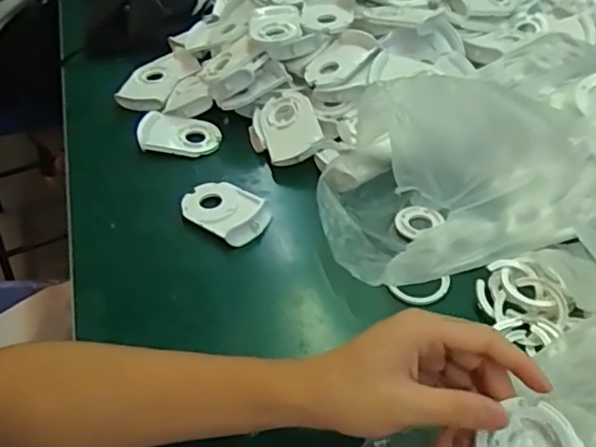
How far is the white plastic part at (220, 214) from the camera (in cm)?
55.2
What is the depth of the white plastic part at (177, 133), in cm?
63.5
